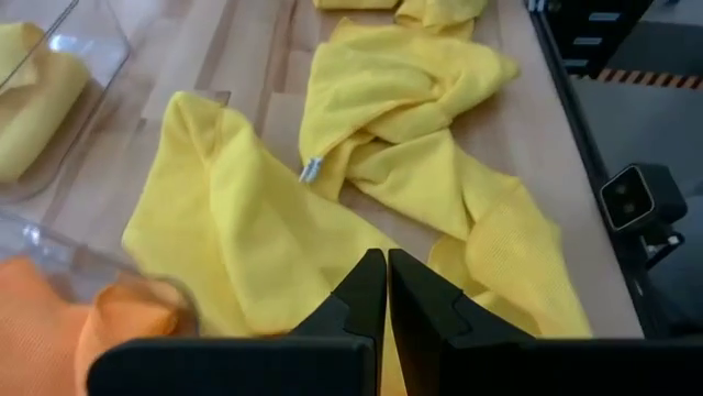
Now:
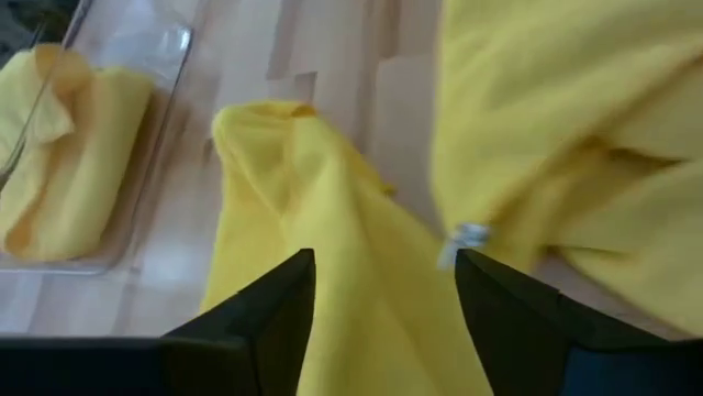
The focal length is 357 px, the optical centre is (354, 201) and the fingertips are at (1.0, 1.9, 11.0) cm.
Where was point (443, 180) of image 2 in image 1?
[306, 138]
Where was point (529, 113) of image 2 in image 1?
[343, 115]
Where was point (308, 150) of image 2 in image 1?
[231, 123]
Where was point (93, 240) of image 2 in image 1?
[18, 173]
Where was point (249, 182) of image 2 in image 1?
[191, 134]
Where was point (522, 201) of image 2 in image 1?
[338, 149]
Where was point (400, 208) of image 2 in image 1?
[278, 161]
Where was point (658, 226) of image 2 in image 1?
[388, 169]
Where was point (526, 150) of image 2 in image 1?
[340, 128]
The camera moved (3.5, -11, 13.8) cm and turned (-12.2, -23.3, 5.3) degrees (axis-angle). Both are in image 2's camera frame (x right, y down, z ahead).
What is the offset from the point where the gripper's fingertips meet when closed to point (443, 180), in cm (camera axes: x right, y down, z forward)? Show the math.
In image 1: (306, 138)
Lens distortion: small
Corrected for the turn = (306, 138) rotated by (12.2, 23.3, -5.3) degrees = (446, 50)
Disparity in y = 50 - 180 = -130 px
Pixels from centre = 50 - 201 = -151 px
Depth = (focal length · move down - pixels from centre · move ahead) / disparity = (357 · (-11) - (-151) · 13.8) / (-130) = (-3927 - (-2083.8)) / (-130) = -1843.2 / (-130) = 14.2 cm
Right of the camera = (x - centre x) · depth / focal length = (443 - 354) · 14.2 / 357 = 3.5 cm
Down from the camera = (y - centre y) · depth / focal length = (180 - 201) · 14.2 / 357 = -0.8 cm
From the fingertips = (right, down, depth) - fingertips = (3.5, -0.8, 14.2) - (1.0, 1.9, 11.0) = (2.5, -2.7, 3.2) cm
Would the fingertips close on that exact spot? no
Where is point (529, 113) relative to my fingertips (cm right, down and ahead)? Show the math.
In image 1: (343, 115)
Lens distortion: small
Corrected for the turn = (343, 115) rotated by (12.2, 23.3, -5.3) degrees = (487, 12)
Disparity in y = 12 - 113 = -101 px
Pixels from centre = 12 - 201 = -189 px
Depth = (focal length · move down - pixels from centre · move ahead) / disparity = (357 · (-11) - (-189) · 13.8) / (-101) = (-3927 - (-2608.2)) / (-101) = -1318.8 / (-101) = 13.1 cm
Right of the camera = (x - centre x) · depth / focal length = (529 - 354) · 13.1 / 357 = 6.4 cm
Down from the camera = (y - centre y) · depth / focal length = (113 - 201) · 13.1 / 357 = -3.2 cm
From the fingertips = (right, down, depth) - fingertips = (6.4, -3.2, 13.1) - (1.0, 1.9, 11.0) = (5.4, -5.1, 2.1) cm
Would the fingertips close on that exact spot? no
